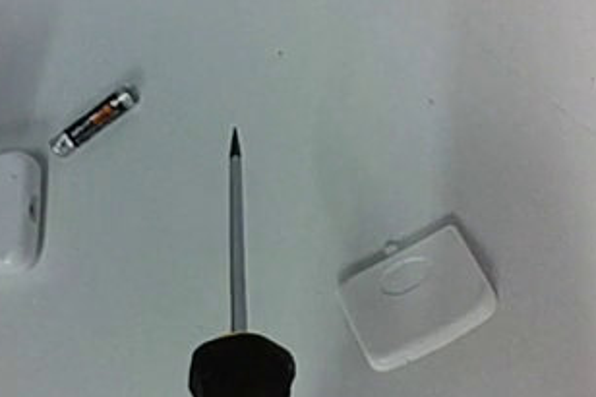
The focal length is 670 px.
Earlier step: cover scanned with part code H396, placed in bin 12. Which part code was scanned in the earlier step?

H396

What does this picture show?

A screwdriver with a dark handle points up across a pale surface, with a small battery and a white plastic piece to its left and another white plastic piece to its right.

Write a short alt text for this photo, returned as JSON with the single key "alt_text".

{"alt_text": "A screwdriver, a battery and white plastic pieces on a pale surface"}

What gripper opening do I need for the small white square cover at <418, 295>? Report lengths in cm.

5.0 cm

If you measured from the camera, would the small white square cover at <418, 295> or the screwdriver at <237, 384> be closer?

the screwdriver

